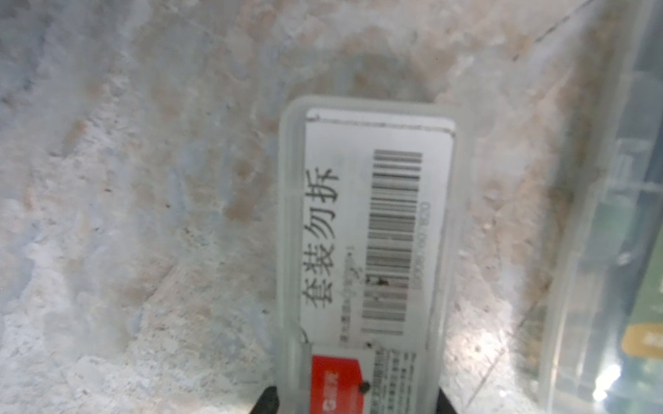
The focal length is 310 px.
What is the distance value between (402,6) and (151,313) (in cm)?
11.0

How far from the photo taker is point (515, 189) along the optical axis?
8.1cm

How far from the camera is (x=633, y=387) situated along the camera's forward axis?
0.071 metres

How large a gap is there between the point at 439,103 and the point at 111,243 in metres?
0.103

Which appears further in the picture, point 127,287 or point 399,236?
point 127,287

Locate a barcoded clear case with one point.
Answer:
(370, 250)

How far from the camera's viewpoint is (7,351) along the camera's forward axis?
11.0cm

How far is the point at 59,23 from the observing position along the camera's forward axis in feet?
0.296

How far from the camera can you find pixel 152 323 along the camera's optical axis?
0.101 metres

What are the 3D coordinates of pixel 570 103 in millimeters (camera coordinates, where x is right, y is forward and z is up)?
(61, 76, 25)

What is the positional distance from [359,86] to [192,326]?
84 millimetres

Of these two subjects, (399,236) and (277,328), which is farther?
(277,328)

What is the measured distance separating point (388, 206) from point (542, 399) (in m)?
0.075

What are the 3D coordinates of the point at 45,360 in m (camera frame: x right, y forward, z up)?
(-0.095, 0.109, -0.049)

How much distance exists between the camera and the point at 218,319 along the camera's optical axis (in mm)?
98

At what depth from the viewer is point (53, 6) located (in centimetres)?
9.0

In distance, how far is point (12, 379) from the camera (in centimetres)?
11.1
